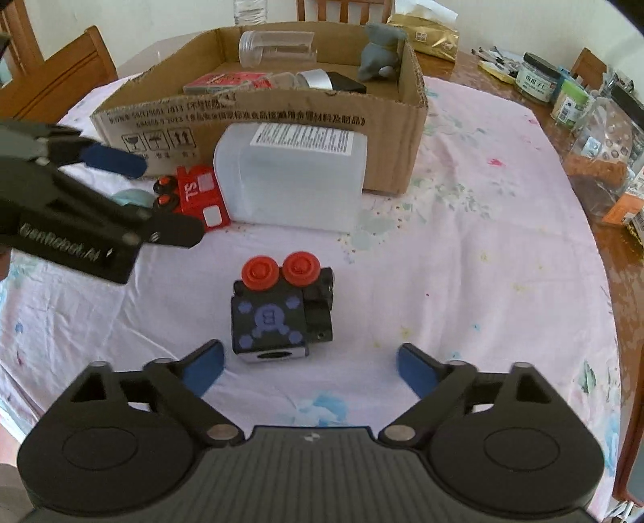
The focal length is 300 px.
Prompt: Distance of the counter at <483, 241> relative to the black block car at <282, 310>? Reply in plain English.
Response: Straight-line distance, the black block car at <282, 310> to the counter at <483, 241>: 15.3 centimeters.

Prompt: Which sits closer to the camera, the black block car at <282, 310> or the counter at <483, 241>, in this frame? Use a full sentence.
Response: Looking at the black block car at <282, 310> and the counter at <483, 241>, the camera sits closer to the black block car.

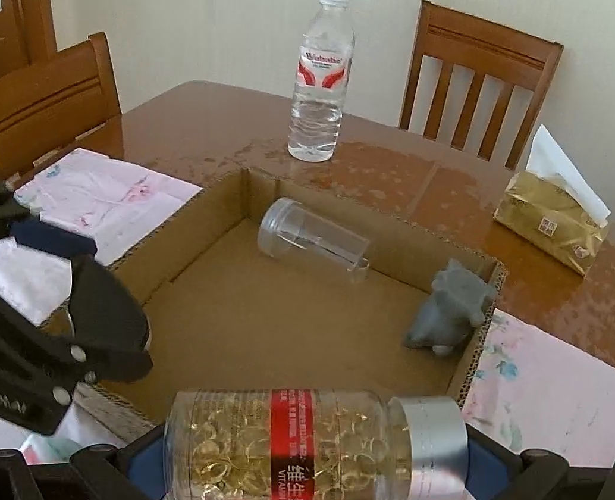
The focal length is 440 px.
Prompt: Distance of the point at <613, 397> relative to the point at <178, 43>? Reply in plain English.
Response: Straight-line distance, the point at <178, 43> to the point at <613, 397>: 168.0 centimeters.

Prompt: Which sits closer to the camera, the point at <93, 101> or the point at <613, 397>, in this frame? Use a full sentence.
Response: Looking at the point at <93, 101> and the point at <613, 397>, the camera sits closer to the point at <613, 397>.

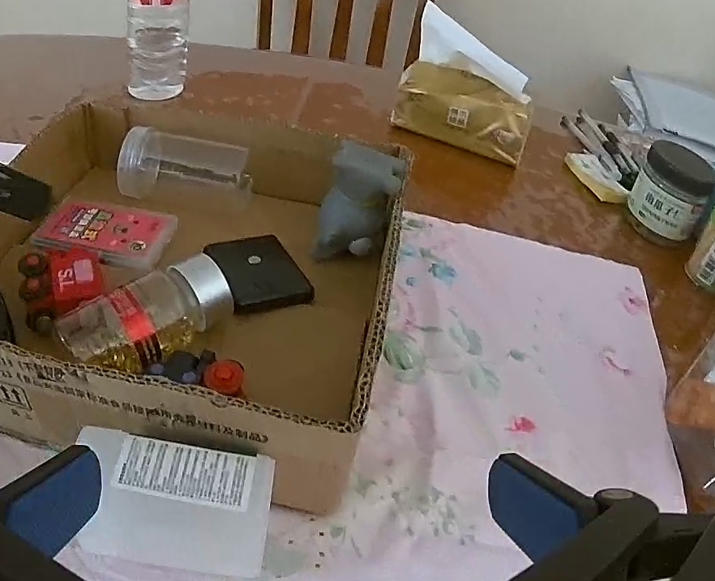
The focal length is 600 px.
Prompt: Distance of the white plastic bottle at <183, 508> relative to the amber bottle at <143, 318>? Reply in plain English.
Response: Straight-line distance, the amber bottle at <143, 318> to the white plastic bottle at <183, 508>: 10.5 centimeters.

Prompt: Which sits closer to the camera, the box at <123, 400> or the point at <188, 143>, in this frame? Use a full sentence.
Response: Looking at the box at <123, 400> and the point at <188, 143>, the camera sits closer to the box at <123, 400>.

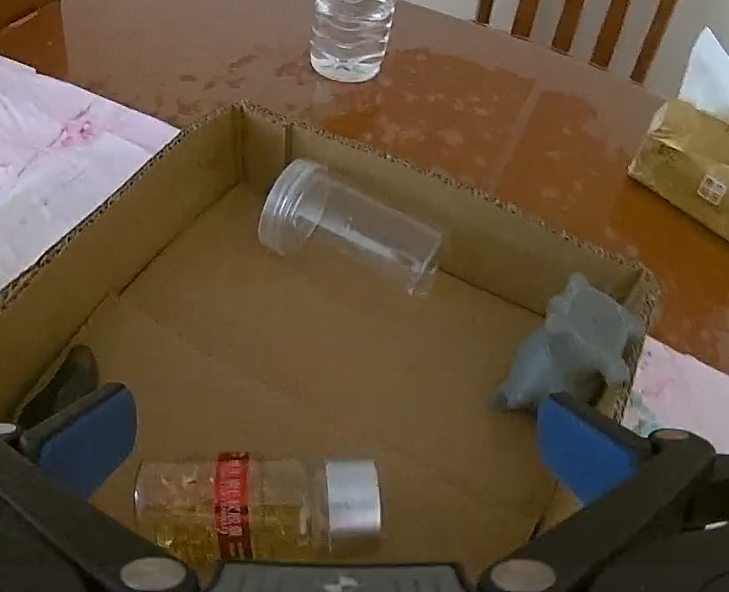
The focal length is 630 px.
Prompt: Distance of the silver cap at <354, 499> relative to the tissue pack at <710, 177>? Reply in plain English.
Response: Straight-line distance, the tissue pack at <710, 177> to the silver cap at <354, 499>: 34.6 centimeters.

Prompt: Which sits closer to the camera, the tissue pack at <710, 177> or the grey figurine at <572, 345>, in this frame? Use a full sentence.
Response: Looking at the tissue pack at <710, 177> and the grey figurine at <572, 345>, the camera sits closer to the grey figurine.

